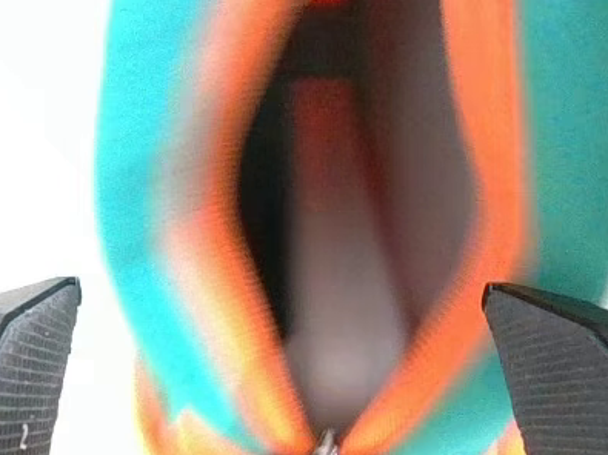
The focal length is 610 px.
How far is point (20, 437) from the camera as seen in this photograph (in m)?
0.07

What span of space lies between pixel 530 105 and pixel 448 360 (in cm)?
4.4

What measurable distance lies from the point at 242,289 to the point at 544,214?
5.2 cm

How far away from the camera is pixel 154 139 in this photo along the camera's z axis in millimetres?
101

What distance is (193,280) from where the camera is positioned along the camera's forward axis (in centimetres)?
10.9

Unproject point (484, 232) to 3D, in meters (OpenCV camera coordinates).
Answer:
(0.029, 0.001, 0.102)

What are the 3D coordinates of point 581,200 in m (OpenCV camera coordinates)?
(0.042, -0.004, 0.097)

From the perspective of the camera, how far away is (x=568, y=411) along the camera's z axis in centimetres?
8.2

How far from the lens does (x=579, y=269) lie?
0.329 feet

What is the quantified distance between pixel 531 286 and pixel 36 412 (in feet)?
0.25

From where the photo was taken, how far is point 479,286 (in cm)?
10.5

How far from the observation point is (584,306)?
0.281ft

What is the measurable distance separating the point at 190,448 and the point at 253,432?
0.01 m

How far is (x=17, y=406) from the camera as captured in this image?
7.0cm

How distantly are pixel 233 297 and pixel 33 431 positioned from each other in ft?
0.15

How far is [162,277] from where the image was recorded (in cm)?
10.9

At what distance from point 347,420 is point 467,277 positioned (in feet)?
0.11

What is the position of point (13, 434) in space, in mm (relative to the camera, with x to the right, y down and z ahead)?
(-35, 25, 68)
